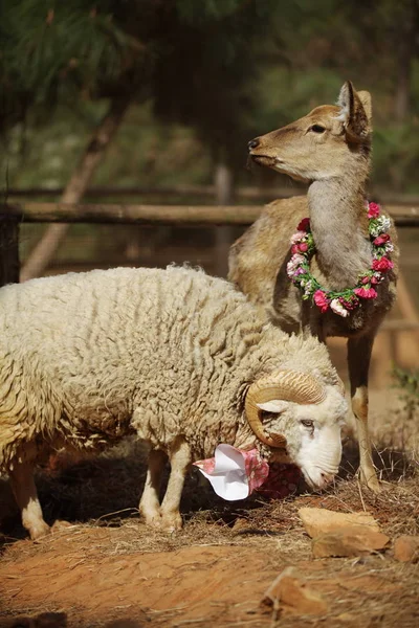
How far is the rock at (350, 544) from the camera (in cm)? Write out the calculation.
Edge pixels: (311, 544), (389, 540)
Real span ≈ 33.4 cm
Apparent span = √((389 − 311)² + (544 − 540)²) = 78 px
Focal length ≈ 1760 px
Distance from the camera = focal length × real span / apparent span = 1760 × 33.4 / 78 = 753.6 cm
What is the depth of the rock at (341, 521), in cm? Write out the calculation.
Edge pixels: (301, 522), (377, 522)
Real span ≈ 36.2 cm
Apparent span = 377 − 301 = 76 px
Distance from the camera = focal length × real span / apparent span = 1760 × 36.2 / 76 = 838.3 cm
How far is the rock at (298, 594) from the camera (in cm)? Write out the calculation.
Edge pixels: (281, 573), (322, 614)
Real span ≈ 22.0 cm
Apparent span = √((322 − 281)² + (614 − 573)²) = 58 px
Distance from the camera = focal length × real span / apparent span = 1760 × 22.0 / 58 = 667.6 cm
